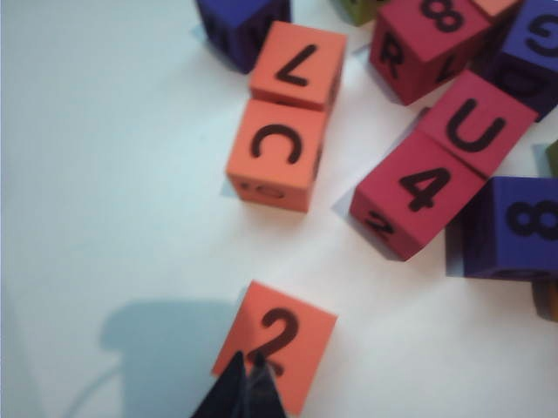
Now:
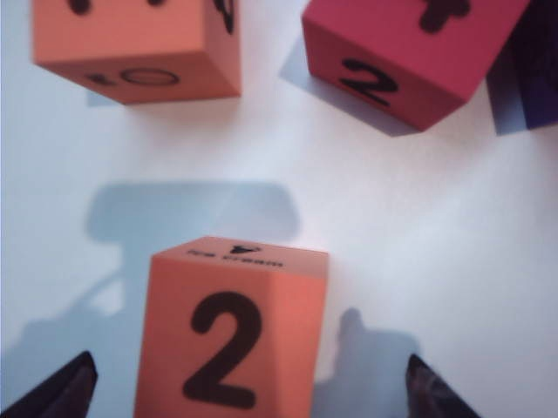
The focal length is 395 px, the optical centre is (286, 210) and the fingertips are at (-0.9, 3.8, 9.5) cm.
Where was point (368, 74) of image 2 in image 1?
[380, 221]
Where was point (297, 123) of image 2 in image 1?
[333, 238]
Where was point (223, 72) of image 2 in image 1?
[307, 200]
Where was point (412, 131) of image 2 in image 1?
[399, 260]
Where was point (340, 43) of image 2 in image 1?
[370, 203]
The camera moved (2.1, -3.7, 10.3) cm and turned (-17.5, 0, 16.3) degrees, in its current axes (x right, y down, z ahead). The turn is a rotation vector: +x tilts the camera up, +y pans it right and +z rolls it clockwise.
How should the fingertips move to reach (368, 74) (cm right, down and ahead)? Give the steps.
In image 1: (380, 221)
Lens distortion: small
Without the rotation = (380, 221) rotated by (17.5, 0, -16.3) degrees = (366, 70)
Disparity in y = 70 - 74 = -4 px, too small to triangulate
Estimated depth ≈ 12.1 cm
Right of the camera = (x - centre x) × depth / focal length = (368 - 286) × 12.1 / 395 = 2.5 cm
Down from the camera = (y - centre y) × depth / focal length = (74 - 210) × 12.1 / 395 = -4.2 cm
From the fingertips = (right, down, depth) - fingertips = (2.5, -4.2, 12.1) - (-0.9, 3.8, 9.5) = (3.4, -8.0, 2.6) cm
Between the fingers? no
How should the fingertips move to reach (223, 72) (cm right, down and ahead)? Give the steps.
In image 1: (307, 200)
Lens distortion: small
Without the rotation = (307, 200) rotated by (17.5, 0, -16.3) degrees = (287, 70)
Disparity in x = 287 - 223 = 64 px
Pixels from centre = 287 - 286 = 1 px
Depth = (focal length × move right - pixels from centre × move ahead) / disparity = (395 × 2.1 - 1 × 10.3) / 64 = (829.5 - 10.3) / 64 = 819.2 / 64 = 12.8 cm
Right of the camera = (x - centre x) × depth / focal length = (223 - 286) × 12.8 / 395 = -2.0 cm
Down from the camera = (y - centre y) × depth / focal length = (72 - 210) × 12.8 / 395 = -4.5 cm
From the fingertips = (right, down, depth) - fingertips = (-2.0, -4.5, 12.8) - (-0.9, 3.8, 9.5) = (-1.1, -8.3, 3.3) cm
Between the fingers? no
